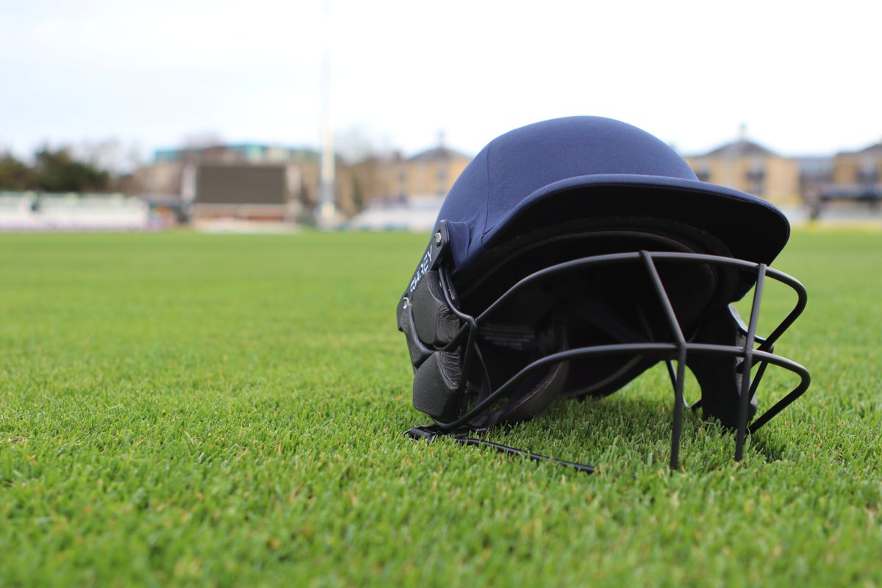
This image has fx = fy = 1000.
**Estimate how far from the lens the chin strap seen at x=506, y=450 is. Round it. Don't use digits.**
seventy centimetres

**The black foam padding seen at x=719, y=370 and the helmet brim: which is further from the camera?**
the black foam padding

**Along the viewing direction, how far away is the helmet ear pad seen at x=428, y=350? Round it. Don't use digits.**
seventy-four centimetres

